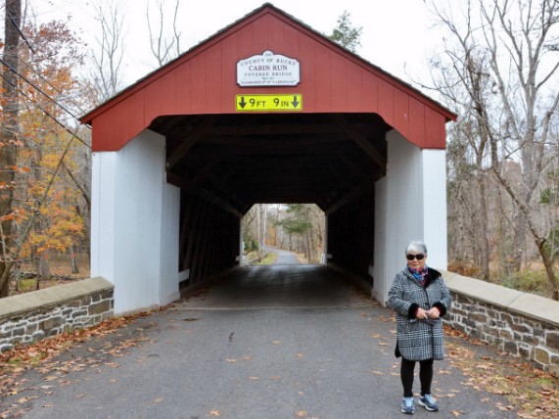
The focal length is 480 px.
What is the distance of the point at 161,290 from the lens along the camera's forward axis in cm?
928

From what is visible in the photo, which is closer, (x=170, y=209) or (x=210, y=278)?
(x=170, y=209)

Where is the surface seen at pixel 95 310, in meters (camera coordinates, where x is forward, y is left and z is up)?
(7.09, 2.72, -1.50)

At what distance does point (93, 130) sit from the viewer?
803 centimetres

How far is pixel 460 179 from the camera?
1585 centimetres

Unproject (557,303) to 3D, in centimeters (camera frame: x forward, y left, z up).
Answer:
(466, -270, -92)

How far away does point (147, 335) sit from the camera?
6.72 m

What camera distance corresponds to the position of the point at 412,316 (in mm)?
3450

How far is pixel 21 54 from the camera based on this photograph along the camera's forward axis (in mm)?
9292

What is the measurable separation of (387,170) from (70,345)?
643 cm

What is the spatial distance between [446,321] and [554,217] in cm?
1250

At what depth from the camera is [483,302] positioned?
19.1ft

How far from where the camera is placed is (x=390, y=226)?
30.3 feet

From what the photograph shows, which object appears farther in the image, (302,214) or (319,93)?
(302,214)

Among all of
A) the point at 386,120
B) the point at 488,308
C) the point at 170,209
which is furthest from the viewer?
the point at 170,209

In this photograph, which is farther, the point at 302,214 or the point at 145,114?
the point at 302,214

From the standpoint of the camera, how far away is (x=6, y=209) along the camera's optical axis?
8776mm

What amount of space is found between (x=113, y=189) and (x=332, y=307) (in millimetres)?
4553

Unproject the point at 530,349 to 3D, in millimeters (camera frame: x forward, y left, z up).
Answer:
(4819, -2516, -1401)

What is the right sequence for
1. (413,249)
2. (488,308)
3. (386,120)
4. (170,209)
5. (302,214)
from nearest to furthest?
(413,249)
(488,308)
(386,120)
(170,209)
(302,214)

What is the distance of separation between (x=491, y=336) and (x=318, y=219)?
33569mm

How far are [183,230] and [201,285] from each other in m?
2.37

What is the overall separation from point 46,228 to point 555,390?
15103mm
